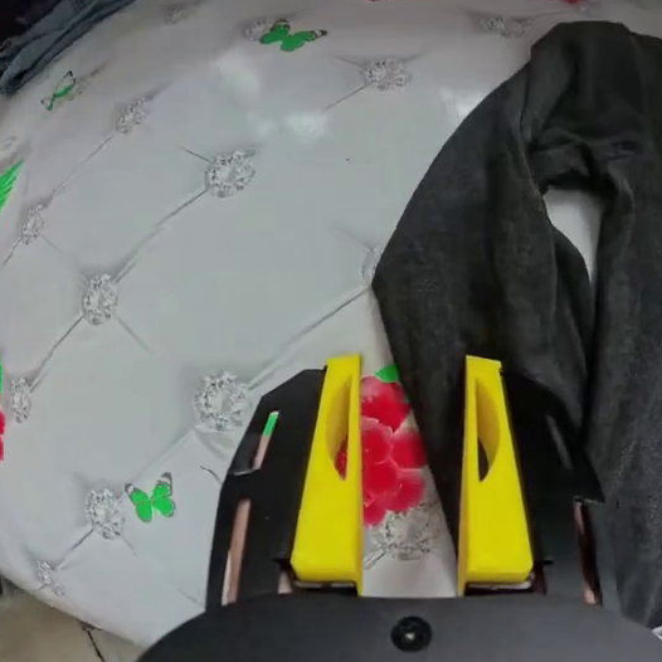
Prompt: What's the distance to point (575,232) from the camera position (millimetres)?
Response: approximately 200 millimetres

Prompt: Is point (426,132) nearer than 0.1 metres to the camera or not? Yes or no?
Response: no

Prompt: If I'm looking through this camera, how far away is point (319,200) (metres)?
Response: approximately 0.231 metres

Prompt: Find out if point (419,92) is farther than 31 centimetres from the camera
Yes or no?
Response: no

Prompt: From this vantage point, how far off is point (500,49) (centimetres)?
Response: approximately 23.0 centimetres

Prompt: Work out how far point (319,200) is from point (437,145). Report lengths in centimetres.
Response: approximately 9.1 centimetres

